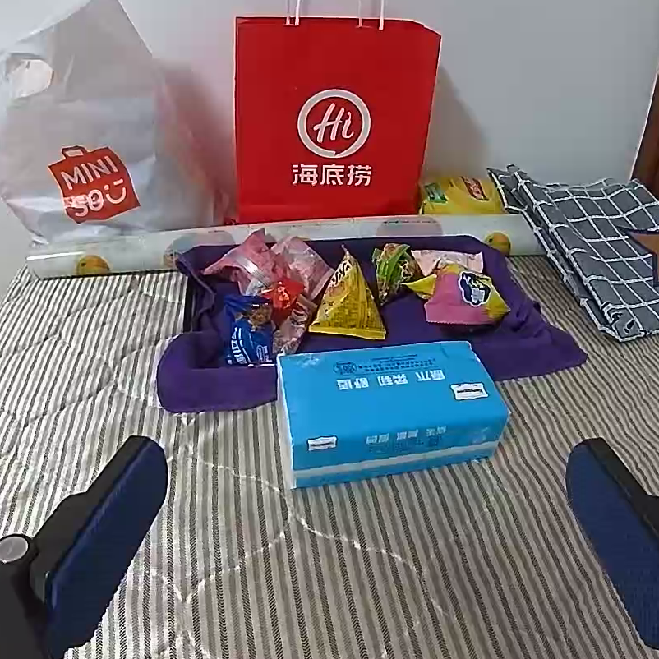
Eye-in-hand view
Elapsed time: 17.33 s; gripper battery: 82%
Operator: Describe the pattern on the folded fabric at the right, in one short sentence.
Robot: It has a grid of white lines on dark grey.
Operator: is the blue tissue pack at (389, 408) thinner than 4.2cm across
(yes/no)
Robot: No.
Operator: Report the depth value at the yellow pyramid packet at (349, 297). Give it in cm.
Robot: 47.3cm.
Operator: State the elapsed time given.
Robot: 17.33 s
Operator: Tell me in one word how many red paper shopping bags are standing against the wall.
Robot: One
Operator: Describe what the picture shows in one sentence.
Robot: A gripper faces a striped quilted surface holding a blue pack and small snack packets on a purple cloth, with shopping bags standing against the wall behind.
